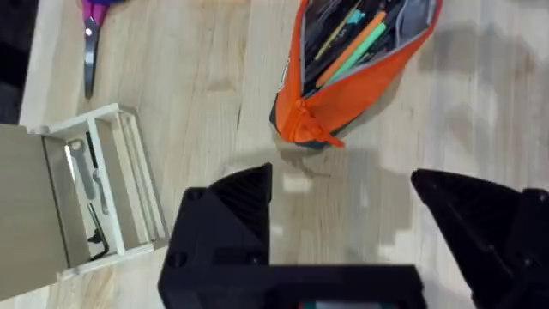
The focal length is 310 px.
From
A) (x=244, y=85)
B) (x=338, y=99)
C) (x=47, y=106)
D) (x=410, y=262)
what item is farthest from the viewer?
(x=47, y=106)

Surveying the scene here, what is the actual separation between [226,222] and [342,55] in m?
0.28

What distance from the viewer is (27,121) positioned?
1.453 feet

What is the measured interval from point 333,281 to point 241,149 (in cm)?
31.3

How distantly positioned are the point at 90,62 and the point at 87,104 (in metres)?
0.06

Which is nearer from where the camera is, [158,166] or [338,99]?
[338,99]

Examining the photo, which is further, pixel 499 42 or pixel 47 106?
pixel 47 106

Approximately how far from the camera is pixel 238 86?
409 millimetres

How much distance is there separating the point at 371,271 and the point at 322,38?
1.063ft

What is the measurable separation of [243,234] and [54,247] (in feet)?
1.07

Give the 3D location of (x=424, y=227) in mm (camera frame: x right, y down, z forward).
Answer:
(175, 79, 360)

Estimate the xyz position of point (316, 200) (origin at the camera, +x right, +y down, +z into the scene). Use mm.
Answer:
(53, 52, 379)

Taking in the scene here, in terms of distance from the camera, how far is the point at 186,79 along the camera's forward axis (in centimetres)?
41.9

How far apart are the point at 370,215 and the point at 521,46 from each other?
0.884 feet

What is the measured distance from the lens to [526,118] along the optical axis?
0.36 m

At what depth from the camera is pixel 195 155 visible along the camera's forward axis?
40.5 centimetres

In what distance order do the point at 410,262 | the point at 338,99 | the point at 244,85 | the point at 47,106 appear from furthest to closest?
the point at 47,106, the point at 244,85, the point at 410,262, the point at 338,99

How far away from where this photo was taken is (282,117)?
1.128 ft

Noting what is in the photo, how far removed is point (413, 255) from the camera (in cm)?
35.7

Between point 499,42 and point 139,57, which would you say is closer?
point 499,42

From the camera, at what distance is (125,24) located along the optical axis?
1.446 ft

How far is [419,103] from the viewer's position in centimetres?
37.8

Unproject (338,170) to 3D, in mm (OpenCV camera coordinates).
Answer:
(81, 15, 380)
